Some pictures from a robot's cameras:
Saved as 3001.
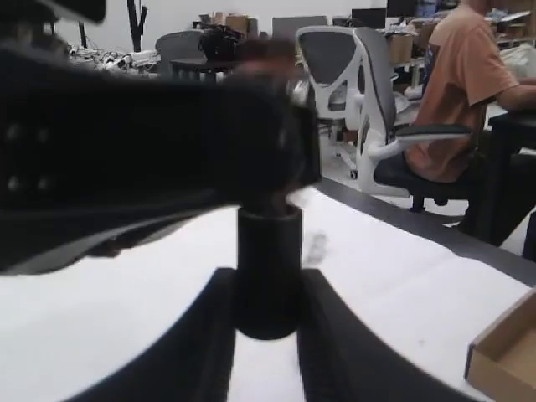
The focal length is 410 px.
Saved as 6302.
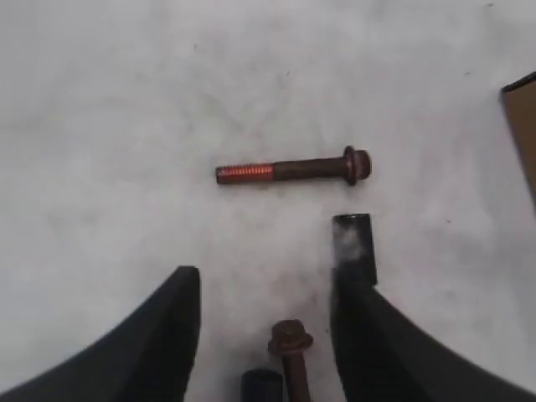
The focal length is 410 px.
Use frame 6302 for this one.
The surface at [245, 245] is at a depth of 7.7 inches.
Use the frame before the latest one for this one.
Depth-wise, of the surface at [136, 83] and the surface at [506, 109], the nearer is the surface at [136, 83].
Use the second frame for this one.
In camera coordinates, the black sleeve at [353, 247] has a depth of 7.7 inches.
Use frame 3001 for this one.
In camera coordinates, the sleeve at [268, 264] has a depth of 4.2 inches.
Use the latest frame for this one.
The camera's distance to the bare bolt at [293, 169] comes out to 7.7 inches.
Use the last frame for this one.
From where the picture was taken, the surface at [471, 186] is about 8.9 inches away.
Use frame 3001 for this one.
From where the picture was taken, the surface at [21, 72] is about 3.9 inches away.
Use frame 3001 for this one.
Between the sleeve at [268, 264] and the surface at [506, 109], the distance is 59.6 inches.
